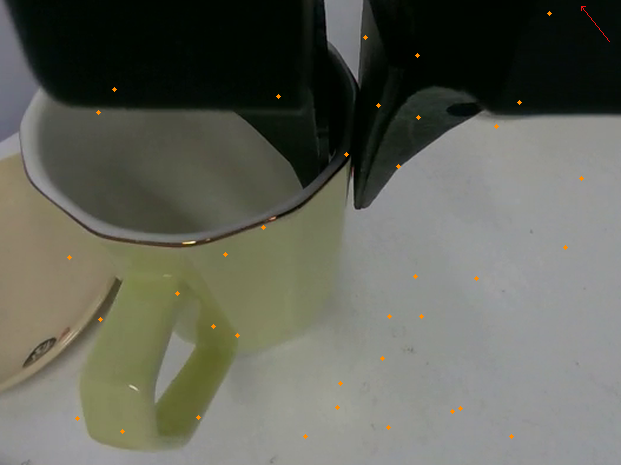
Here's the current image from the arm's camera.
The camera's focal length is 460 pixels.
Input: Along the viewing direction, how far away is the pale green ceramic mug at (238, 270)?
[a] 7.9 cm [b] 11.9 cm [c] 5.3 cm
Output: [b] 11.9 cm
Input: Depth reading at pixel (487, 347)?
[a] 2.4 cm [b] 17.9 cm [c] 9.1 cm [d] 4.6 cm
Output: [b] 17.9 cm
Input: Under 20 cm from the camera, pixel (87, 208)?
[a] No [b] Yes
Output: [b] Yes
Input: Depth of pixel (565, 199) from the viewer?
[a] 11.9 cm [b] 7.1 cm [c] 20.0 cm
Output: [c] 20.0 cm
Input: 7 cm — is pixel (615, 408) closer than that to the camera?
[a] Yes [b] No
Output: [b] No
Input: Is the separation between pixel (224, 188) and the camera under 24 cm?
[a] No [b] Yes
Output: [b] Yes
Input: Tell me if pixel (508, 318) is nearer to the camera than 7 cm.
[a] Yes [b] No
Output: [b] No
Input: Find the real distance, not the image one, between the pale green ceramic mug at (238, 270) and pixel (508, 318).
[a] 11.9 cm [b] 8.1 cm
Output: [a] 11.9 cm
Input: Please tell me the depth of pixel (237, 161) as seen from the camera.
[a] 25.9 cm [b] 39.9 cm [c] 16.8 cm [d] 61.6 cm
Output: [c] 16.8 cm
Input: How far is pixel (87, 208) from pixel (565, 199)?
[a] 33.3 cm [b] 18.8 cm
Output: [b] 18.8 cm
